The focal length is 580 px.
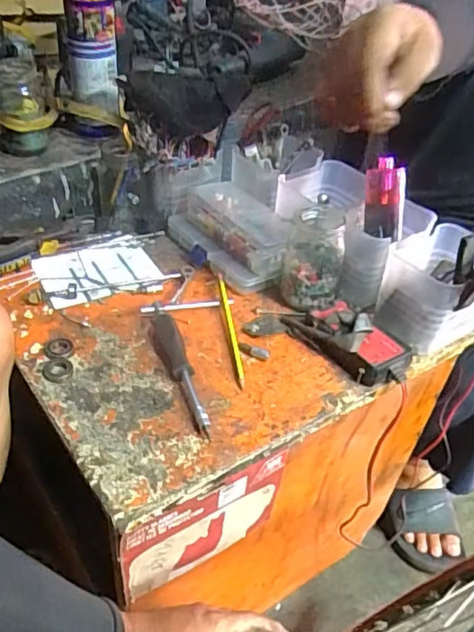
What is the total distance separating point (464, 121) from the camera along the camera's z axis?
89.3 centimetres

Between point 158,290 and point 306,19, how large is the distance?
2.265 feet

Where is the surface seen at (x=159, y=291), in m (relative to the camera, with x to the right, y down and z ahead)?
(-0.094, -0.028, 0.684)

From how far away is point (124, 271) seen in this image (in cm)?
70.4

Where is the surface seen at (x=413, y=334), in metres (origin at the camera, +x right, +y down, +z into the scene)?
(0.181, 0.021, 0.624)

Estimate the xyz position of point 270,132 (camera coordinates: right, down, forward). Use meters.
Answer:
(0.042, -0.245, 0.803)

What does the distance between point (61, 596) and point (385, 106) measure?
461mm

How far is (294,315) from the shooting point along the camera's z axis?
2.197 feet

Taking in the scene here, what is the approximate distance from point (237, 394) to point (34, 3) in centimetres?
81.8

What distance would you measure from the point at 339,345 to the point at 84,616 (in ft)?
1.143

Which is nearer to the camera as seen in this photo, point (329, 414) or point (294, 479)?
point (329, 414)

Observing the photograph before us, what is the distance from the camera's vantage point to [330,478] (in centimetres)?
70.0

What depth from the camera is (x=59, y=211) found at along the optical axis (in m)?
0.766

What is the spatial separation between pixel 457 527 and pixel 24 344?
772mm

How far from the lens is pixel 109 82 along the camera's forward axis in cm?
75.0

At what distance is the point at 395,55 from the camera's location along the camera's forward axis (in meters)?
0.446

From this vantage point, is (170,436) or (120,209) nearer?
(170,436)

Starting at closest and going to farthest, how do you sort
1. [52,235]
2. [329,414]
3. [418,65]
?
[418,65] < [329,414] < [52,235]

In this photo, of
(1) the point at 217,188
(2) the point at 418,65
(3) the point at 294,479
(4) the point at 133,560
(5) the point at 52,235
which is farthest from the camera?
(1) the point at 217,188

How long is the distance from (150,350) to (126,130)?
11.66 inches

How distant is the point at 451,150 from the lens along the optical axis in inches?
35.88

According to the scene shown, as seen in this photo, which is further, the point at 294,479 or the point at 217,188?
the point at 217,188

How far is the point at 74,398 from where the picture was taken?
54.5 centimetres
